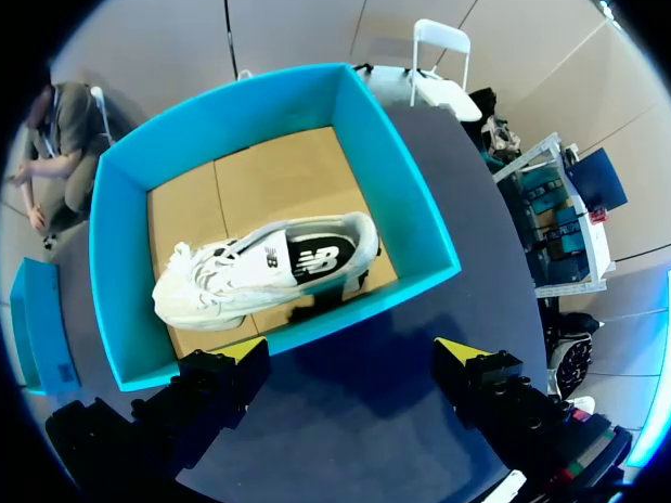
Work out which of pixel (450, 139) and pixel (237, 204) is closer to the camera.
Pixel (237, 204).

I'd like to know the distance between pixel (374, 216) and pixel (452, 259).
About 6.1 inches.

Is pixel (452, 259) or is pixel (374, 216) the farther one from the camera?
Pixel (374, 216).

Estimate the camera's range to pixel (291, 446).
About 9.8 inches.

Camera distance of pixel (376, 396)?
About 11.1 inches.

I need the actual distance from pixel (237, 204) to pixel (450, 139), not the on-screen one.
About 17.2 inches.

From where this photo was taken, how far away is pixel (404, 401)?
About 11.2 inches.

